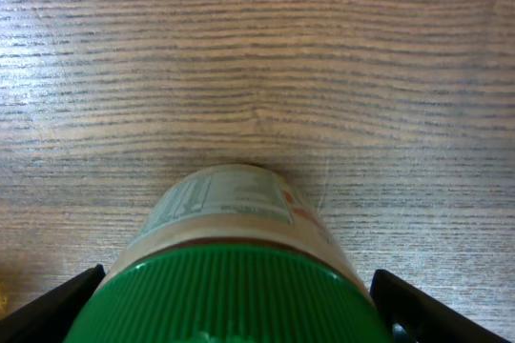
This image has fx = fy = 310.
the green screw lid located at column 232, row 293 less than 1 inch from the end effector fingertips
Answer yes or no.
no

